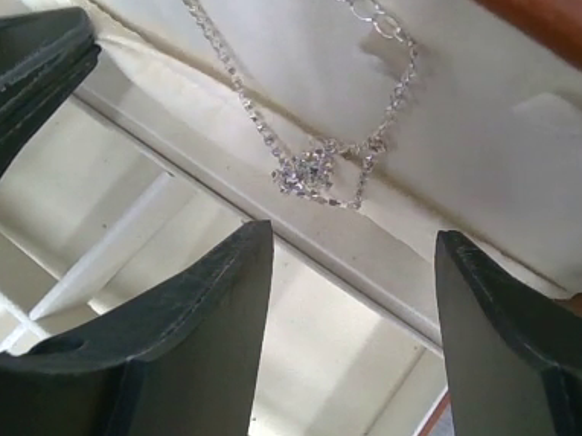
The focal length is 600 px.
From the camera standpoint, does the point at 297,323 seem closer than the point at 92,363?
No

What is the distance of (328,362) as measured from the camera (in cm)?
26.8

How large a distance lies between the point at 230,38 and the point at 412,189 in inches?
2.29

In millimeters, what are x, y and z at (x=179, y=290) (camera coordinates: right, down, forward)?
(-18, 12, 104)

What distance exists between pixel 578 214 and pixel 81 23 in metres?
0.143

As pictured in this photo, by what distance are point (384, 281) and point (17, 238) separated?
17.1cm

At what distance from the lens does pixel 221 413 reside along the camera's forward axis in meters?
0.105

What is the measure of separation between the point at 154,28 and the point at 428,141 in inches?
3.26

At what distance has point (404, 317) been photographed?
20.8 centimetres

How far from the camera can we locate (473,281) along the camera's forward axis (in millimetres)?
104

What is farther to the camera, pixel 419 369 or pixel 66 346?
pixel 419 369

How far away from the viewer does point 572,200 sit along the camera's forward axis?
4.08 inches

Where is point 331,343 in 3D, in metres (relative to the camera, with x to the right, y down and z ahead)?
(0.018, 0.055, 0.267)

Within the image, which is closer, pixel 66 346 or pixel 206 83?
pixel 66 346

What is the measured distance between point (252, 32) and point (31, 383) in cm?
9.2

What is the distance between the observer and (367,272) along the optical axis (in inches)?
8.18

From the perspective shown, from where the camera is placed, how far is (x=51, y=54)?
0.168 meters

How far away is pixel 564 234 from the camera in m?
0.118

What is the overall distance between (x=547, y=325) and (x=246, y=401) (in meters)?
0.067

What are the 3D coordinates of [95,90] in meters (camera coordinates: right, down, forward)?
(-0.069, -0.045, 0.217)

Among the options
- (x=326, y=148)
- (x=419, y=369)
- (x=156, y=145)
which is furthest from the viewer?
(x=419, y=369)

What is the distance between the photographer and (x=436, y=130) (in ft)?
0.370

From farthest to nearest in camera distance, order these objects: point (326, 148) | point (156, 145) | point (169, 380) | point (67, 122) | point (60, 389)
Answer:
point (67, 122) → point (156, 145) → point (326, 148) → point (169, 380) → point (60, 389)
